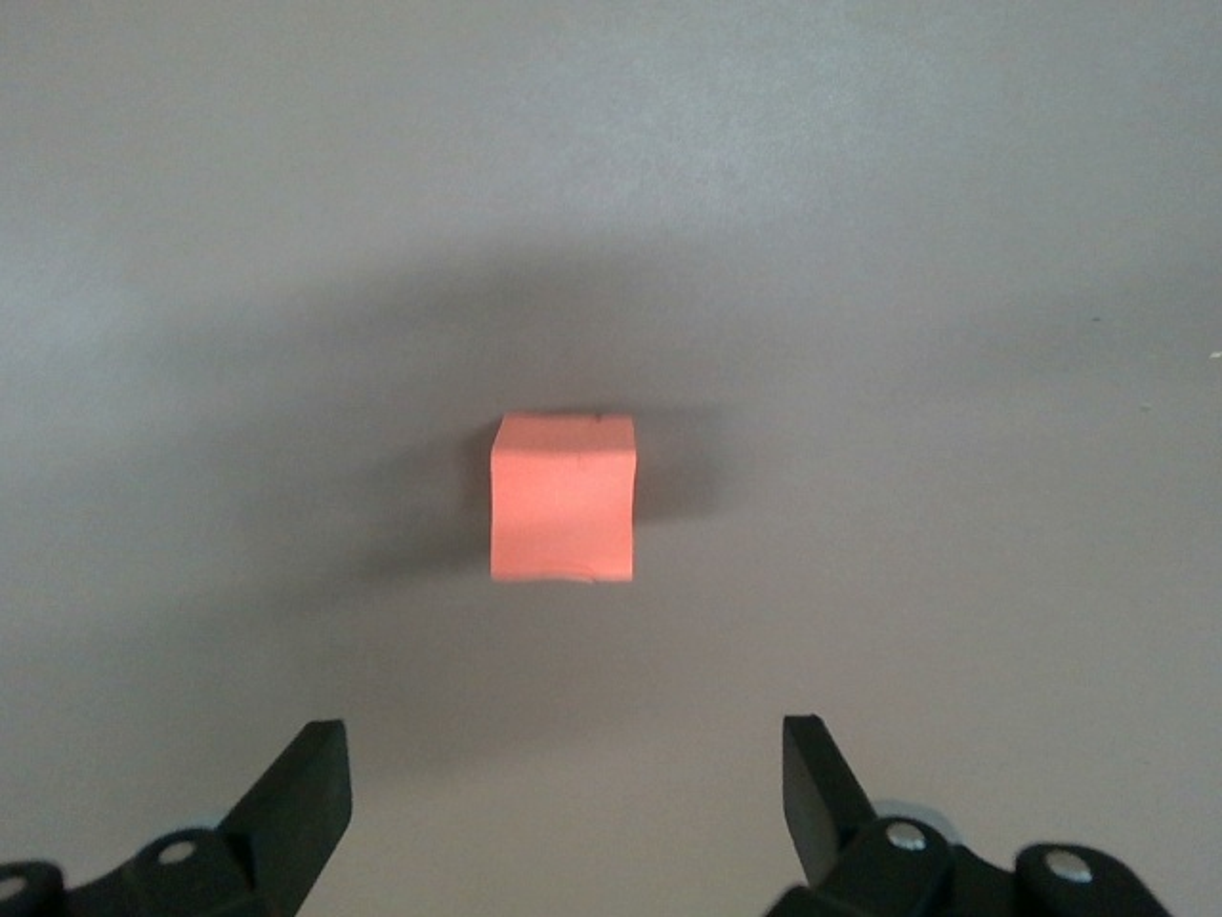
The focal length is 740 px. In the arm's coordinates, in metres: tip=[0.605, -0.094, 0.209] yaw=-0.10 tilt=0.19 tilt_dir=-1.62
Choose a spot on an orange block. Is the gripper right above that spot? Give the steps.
Orange block: pixel (562, 467)
Going straight down, the gripper lands at: (583, 482)
Error right in the picture ≈ -0.009 m
Error up in the picture ≈ 0.007 m
Picture right, in the arm's axes = (cos(yaw), sin(yaw)) = (cos(-0.10), sin(-0.10)) = (0.995, -0.100)
Picture up, in the arm's axes = (-sin(yaw), cos(yaw)) = (0.100, 0.995)
Move = error right × picture right + error up × picture up = -0.009 × (0.995, -0.100) + 0.007 × (0.100, 0.995) = (-0.008, 0.008) m
Target = tip + move = (0.605, -0.094) + (-0.008, 0.008) = (0.597, -0.086) m
Distance to move = √((-0.008)² + 0.008²) = 0.011 m
Lined up (within 0.02 m)? 0.011 < 0.02, so yes
